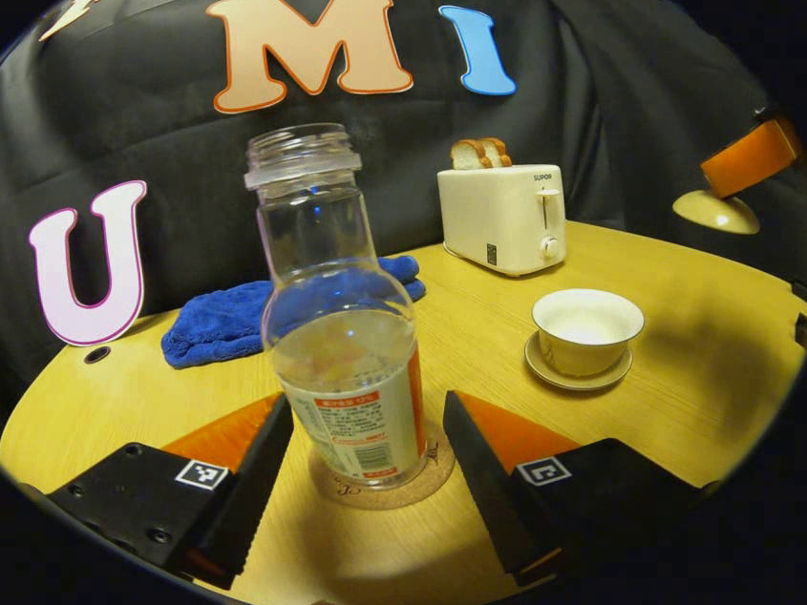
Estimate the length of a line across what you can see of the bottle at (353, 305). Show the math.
Real span: about 5.1 cm
Edges: (263, 315), (410, 299)
Apparent span = sqrt((410 - 263)^2 + (315 - 299)^2) = 148 px
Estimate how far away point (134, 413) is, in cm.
19.8
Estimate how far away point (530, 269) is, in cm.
37.4
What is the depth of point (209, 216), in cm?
44.9
